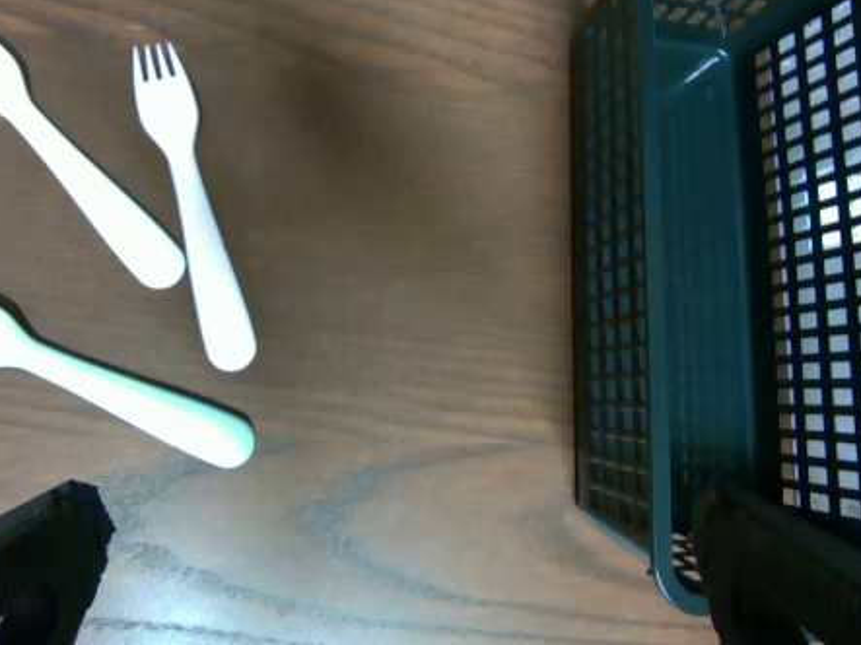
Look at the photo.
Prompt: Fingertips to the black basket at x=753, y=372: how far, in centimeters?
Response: About 30.1 centimeters

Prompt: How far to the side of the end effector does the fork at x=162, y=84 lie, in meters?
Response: Left: 0.107 meters

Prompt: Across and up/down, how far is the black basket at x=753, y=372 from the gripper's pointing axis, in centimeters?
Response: Right: 18.9 centimeters, then down: 10.8 centimeters

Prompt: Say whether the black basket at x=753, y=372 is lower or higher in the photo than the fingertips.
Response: Higher

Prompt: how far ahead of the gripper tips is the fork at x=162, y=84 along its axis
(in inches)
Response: About 9.2 inches

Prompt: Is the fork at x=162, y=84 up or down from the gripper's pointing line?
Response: Up

